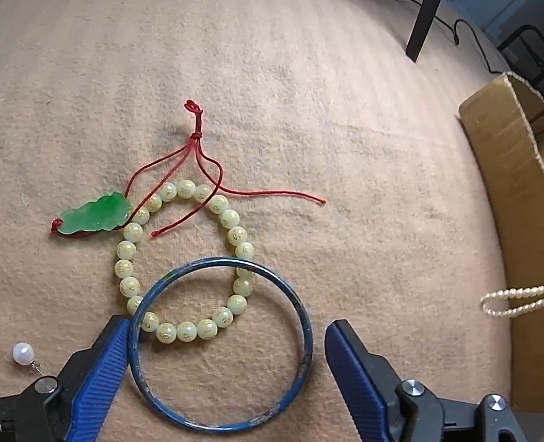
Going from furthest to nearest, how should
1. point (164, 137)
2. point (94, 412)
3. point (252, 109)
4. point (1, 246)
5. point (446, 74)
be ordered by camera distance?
1. point (446, 74)
2. point (252, 109)
3. point (164, 137)
4. point (1, 246)
5. point (94, 412)

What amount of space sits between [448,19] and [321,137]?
1.300ft

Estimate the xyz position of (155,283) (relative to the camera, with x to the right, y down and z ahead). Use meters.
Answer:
(-0.044, 0.023, 0.113)

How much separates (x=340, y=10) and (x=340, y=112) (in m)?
0.136

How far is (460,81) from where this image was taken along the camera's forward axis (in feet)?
0.891

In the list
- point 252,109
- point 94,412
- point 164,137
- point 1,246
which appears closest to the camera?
point 94,412

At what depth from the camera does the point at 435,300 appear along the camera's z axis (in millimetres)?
159

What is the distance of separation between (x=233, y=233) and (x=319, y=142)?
0.234 ft

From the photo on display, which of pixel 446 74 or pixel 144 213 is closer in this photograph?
pixel 144 213

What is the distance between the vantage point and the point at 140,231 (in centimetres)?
11.6

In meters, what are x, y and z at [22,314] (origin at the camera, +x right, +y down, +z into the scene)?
(-0.095, 0.035, 0.091)

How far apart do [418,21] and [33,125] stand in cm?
30.9

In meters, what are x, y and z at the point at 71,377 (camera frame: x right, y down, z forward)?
(-0.053, 0.042, 0.066)

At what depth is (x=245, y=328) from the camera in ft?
0.393

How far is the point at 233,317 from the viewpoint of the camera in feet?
0.394

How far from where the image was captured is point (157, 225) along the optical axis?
122mm

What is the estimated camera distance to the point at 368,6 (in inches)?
10.16

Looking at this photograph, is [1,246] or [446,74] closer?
[1,246]

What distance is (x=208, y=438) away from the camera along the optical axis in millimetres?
101

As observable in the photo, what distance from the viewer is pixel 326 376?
12.4 cm

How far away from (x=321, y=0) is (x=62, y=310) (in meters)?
0.292

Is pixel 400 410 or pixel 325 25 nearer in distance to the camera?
pixel 400 410

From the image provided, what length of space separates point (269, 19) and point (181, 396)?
229 millimetres
